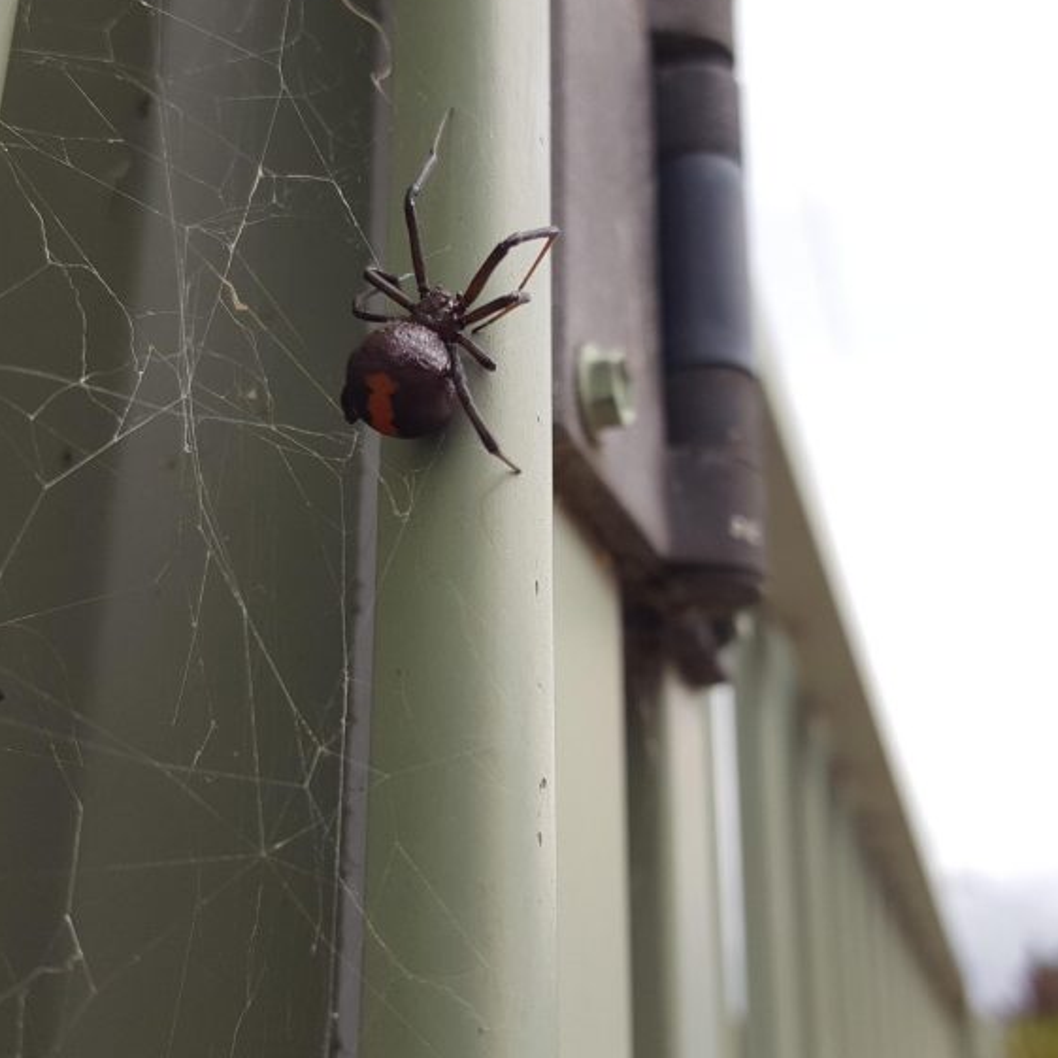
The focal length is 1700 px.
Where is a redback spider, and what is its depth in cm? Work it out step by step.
Pixel: (430, 340)
Edge pixels: (391, 432), (446, 115)
Apparent span = √((446 - 391)² + (432 - 115)²) = 322 px
True span ≈ 2.9 cm
Depth = focal length × true span / apparent span = 1700 × 2.9 / 322 = 15.3 cm
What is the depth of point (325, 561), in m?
0.168
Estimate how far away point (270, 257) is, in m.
0.172
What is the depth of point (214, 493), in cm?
16.1
